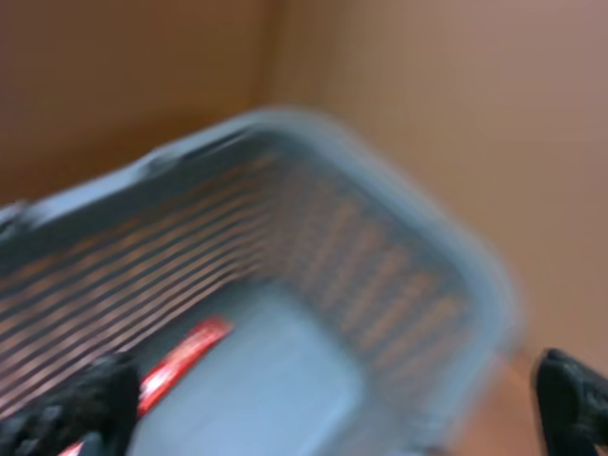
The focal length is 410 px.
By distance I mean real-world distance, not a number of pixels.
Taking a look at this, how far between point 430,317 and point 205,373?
0.852 feet

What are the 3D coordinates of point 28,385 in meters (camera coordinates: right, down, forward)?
(-0.253, 0.146, 0.400)

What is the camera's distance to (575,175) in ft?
1.48

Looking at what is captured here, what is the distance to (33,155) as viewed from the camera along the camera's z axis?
1.555 feet

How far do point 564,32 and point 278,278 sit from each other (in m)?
0.44

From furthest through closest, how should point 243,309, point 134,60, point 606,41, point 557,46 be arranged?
point 243,309
point 134,60
point 557,46
point 606,41

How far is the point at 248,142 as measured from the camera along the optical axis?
1.229 ft

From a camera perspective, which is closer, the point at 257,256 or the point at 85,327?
the point at 85,327

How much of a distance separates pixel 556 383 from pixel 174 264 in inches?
15.47

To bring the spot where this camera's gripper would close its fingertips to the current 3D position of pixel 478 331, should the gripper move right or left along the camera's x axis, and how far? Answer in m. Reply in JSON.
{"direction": "right", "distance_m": 0.136}

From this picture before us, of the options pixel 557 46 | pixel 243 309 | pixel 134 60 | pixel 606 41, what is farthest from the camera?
pixel 243 309

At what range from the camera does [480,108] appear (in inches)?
19.95

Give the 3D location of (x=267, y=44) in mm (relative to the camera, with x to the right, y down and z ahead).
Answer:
(-49, -253, 574)

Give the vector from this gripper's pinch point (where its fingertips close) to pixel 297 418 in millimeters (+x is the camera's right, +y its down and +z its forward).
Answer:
(-15, 180, 367)

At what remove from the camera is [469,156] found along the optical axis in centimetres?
55.0

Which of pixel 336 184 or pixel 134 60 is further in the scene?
pixel 134 60

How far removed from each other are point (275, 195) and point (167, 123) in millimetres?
207

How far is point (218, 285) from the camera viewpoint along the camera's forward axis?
51.0 centimetres

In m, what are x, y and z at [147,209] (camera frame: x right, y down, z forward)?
(-0.128, -0.015, 0.353)

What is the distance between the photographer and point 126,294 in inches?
16.02

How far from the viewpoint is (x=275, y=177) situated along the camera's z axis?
0.44m

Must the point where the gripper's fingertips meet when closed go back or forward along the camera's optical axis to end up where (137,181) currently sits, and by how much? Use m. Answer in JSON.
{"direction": "forward", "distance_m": 0.231}

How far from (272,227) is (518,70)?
1.116ft

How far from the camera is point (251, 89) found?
0.61 m

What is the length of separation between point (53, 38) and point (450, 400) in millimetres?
469

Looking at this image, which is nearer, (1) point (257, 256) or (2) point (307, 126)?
(2) point (307, 126)

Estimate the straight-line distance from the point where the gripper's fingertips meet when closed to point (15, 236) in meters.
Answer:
0.28
